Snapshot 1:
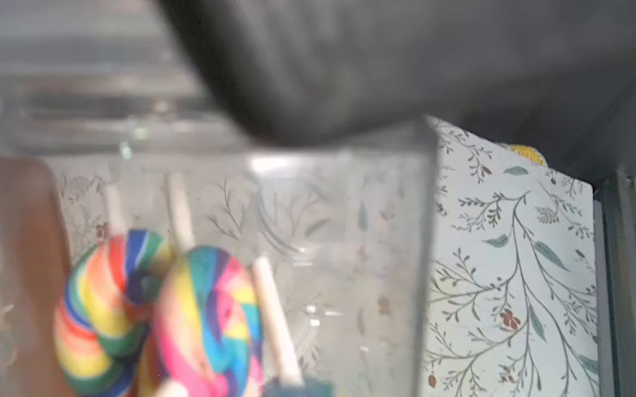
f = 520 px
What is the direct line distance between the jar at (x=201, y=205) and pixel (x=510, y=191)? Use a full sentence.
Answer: Taking depth into account, the jar at (x=201, y=205) and pixel (x=510, y=191) are 0.549 meters apart.
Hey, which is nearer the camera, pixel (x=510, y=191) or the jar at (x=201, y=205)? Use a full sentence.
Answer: Of pixel (x=510, y=191) and the jar at (x=201, y=205), nearest the camera position is the jar at (x=201, y=205).
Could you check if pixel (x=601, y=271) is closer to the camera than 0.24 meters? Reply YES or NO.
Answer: NO
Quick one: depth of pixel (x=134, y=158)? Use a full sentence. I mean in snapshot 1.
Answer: As far as I can tell, pixel (x=134, y=158) is 0.053 meters from the camera.
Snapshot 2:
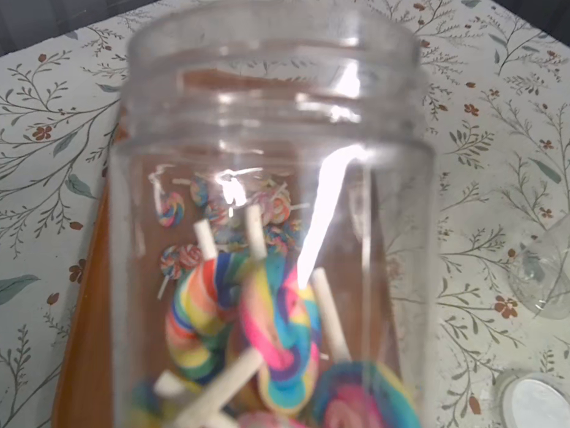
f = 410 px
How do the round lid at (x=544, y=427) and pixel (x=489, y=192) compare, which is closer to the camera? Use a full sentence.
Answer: The nearer to the camera, of the round lid at (x=544, y=427) and pixel (x=489, y=192), is the round lid at (x=544, y=427).
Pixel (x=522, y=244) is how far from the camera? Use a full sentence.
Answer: As far as I can tell, pixel (x=522, y=244) is 0.359 meters from the camera.
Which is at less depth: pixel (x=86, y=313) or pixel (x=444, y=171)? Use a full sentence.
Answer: For pixel (x=86, y=313) versus pixel (x=444, y=171), closer to the camera is pixel (x=86, y=313).
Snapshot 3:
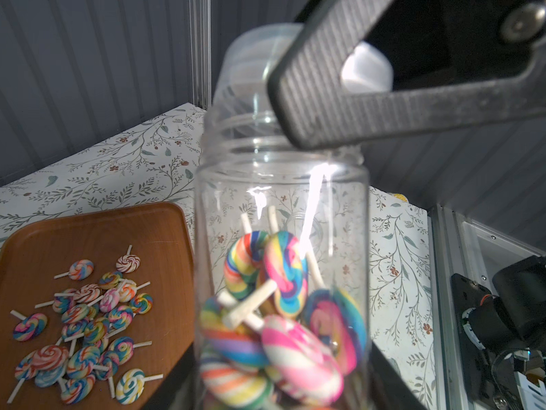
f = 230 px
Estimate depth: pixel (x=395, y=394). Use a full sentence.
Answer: Pixel (x=395, y=394) appears at a camera distance of 0.059 meters.
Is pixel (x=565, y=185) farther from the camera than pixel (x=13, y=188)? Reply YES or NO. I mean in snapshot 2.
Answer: YES
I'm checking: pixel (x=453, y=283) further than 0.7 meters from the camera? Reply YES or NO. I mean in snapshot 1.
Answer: NO
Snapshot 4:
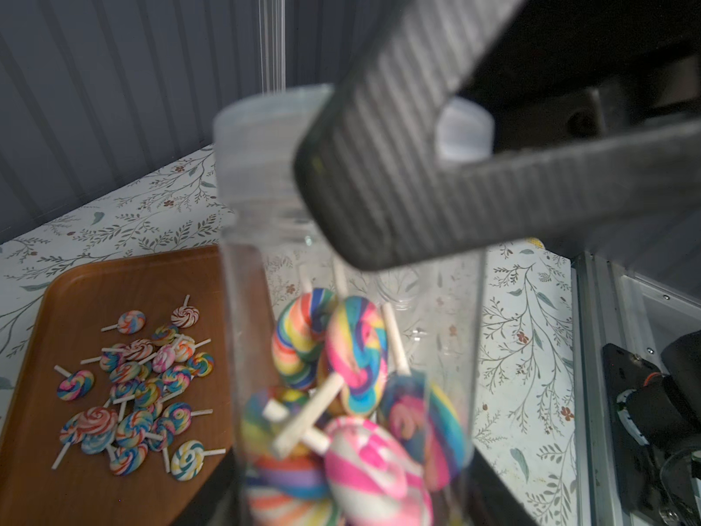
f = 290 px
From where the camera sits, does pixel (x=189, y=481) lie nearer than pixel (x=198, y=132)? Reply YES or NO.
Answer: YES
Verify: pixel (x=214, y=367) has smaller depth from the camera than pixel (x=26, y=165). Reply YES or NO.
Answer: YES
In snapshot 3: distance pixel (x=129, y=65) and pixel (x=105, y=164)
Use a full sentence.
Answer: Going straight from pixel (x=129, y=65) to pixel (x=105, y=164) covers 0.207 meters.
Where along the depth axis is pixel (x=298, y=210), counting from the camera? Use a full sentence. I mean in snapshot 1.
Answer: The distance between the lens and pixel (x=298, y=210) is 0.058 meters.
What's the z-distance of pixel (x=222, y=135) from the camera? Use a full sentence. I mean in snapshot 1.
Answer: The range from the camera to pixel (x=222, y=135) is 0.052 meters.
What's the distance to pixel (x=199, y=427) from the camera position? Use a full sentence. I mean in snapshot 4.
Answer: Looking through the camera, pixel (x=199, y=427) is about 0.274 meters away.
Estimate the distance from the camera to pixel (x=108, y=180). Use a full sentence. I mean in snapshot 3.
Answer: Pixel (x=108, y=180) sits 0.427 meters from the camera.
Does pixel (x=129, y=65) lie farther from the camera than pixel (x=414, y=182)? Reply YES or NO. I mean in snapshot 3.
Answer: NO
